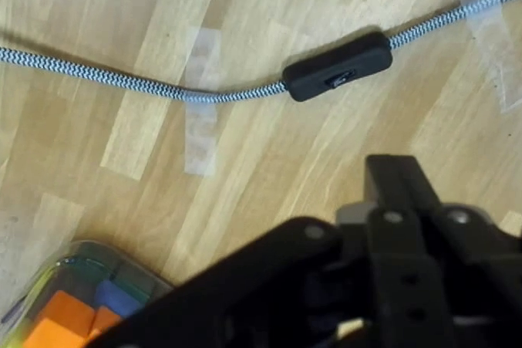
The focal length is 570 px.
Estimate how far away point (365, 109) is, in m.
0.323
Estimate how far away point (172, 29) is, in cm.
30.5
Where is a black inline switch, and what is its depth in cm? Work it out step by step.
Position in the image: (359, 59)
Opposite edges: (286, 87), (389, 46)
Size in the image = √((389 - 286)² + (87 - 46)²) = 111 px
Real size ≈ 5.7 cm
Distance from the camera = focal length · real size / size in the image = 570 · 5.7 / 111 = 29.3 cm
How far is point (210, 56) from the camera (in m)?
0.310
